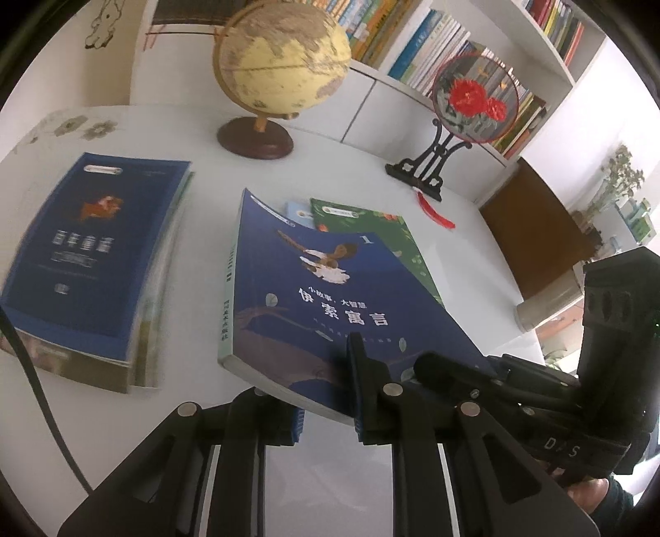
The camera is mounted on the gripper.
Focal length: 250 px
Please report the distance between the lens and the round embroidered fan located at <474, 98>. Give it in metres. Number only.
0.351
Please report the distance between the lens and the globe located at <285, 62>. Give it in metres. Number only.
0.215
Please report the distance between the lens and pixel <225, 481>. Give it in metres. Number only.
0.042
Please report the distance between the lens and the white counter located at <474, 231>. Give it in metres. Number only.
0.566
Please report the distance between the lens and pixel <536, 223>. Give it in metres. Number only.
0.500
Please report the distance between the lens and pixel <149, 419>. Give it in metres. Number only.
0.137
